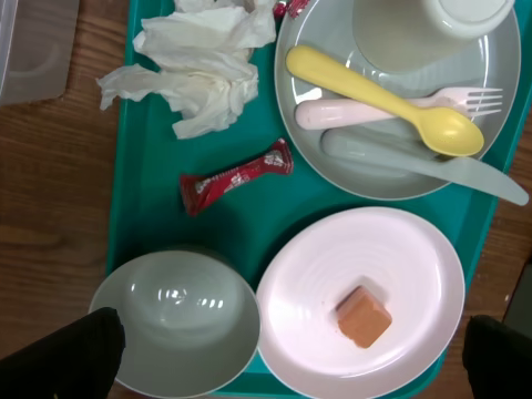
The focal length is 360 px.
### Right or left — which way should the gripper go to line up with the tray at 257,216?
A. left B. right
A. left

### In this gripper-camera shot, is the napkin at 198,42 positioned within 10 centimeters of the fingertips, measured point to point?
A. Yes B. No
B. No

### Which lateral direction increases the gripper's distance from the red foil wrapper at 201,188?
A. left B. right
B. right

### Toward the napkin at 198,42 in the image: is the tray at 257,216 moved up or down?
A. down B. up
B. up

